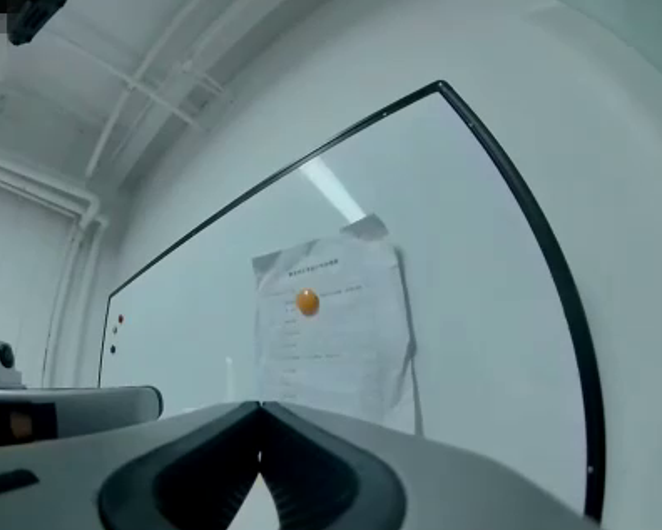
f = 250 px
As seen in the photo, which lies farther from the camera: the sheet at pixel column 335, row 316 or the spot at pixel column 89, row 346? spot at pixel column 89, row 346
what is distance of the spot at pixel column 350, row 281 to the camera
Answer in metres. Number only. 0.317
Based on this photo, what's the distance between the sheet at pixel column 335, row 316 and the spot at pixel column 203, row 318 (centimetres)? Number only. 27.3
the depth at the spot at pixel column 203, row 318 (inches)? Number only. 16.8
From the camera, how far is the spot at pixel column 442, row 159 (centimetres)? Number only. 31.7
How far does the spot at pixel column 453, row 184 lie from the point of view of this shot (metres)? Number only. 0.301
